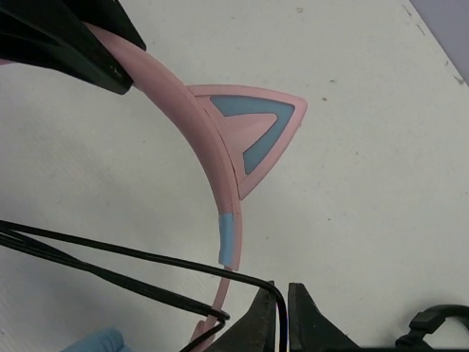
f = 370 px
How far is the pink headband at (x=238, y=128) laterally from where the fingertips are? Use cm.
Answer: The left/right displacement of the pink headband at (x=238, y=128) relative to the tool tip is 1.8 cm to the left.
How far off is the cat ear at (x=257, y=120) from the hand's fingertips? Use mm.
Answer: The gap between the jaw tips and the cat ear at (x=257, y=120) is about 72 mm.
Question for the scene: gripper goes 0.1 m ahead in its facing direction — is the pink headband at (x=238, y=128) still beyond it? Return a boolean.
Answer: False
